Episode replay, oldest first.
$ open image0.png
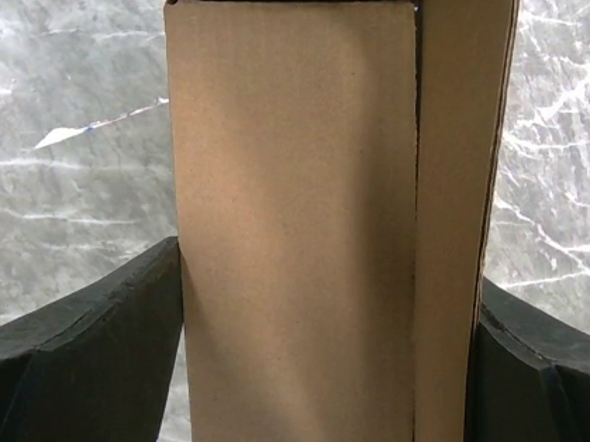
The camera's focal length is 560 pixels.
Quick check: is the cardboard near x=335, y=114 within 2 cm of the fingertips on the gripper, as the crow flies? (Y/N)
N.
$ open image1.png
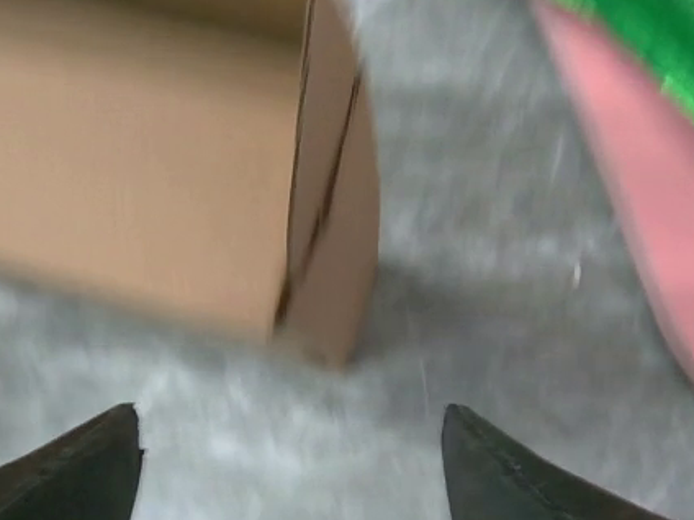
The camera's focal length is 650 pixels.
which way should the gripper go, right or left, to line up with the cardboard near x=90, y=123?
Left.
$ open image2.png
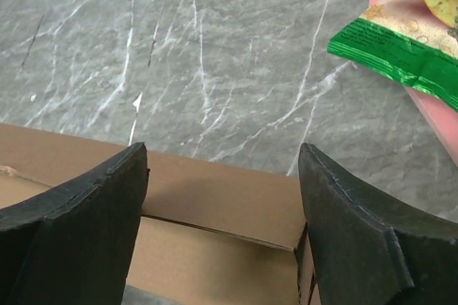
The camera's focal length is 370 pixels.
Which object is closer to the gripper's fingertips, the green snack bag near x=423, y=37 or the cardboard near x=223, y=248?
The cardboard.
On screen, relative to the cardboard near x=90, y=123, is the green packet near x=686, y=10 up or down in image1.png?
Up.
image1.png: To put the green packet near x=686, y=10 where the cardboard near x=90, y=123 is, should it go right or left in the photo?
Left.
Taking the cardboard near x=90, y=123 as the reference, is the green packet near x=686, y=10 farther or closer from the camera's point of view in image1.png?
Farther.
